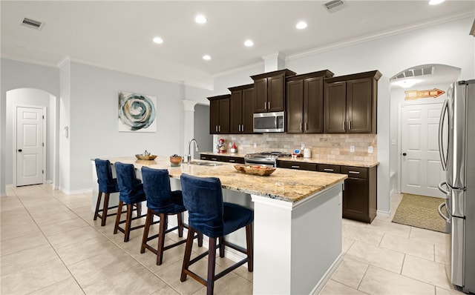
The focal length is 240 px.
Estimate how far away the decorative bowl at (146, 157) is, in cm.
380.5
